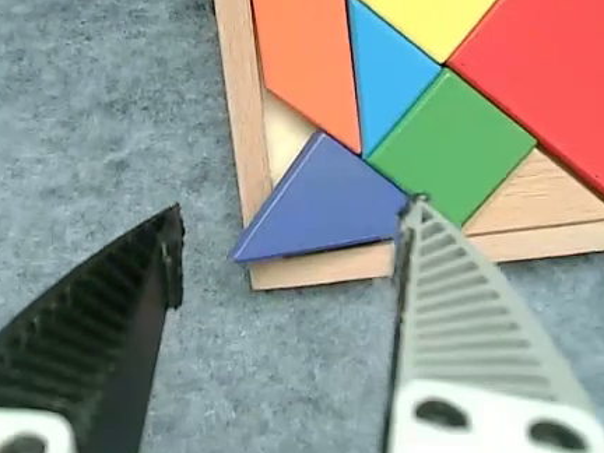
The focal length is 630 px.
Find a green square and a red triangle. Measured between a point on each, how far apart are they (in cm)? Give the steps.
Green square: pixel (456, 146), depth: about 18.1 cm
Red triangle: pixel (540, 55), depth: about 17.6 cm
Gap in the image plane: about 3.3 cm
Depth gap = 18.1 - 17.6 = 0.5 cm
Total distance = sqrt(gap in the image plane^2 + depth gap^2) = sqrt(3.3^2 + 0.5^2) = 3.3 cm
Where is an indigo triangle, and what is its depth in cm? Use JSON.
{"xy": [332, 202], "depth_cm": 18.4}
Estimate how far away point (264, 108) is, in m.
0.186
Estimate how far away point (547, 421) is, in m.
0.073
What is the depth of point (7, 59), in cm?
18.9
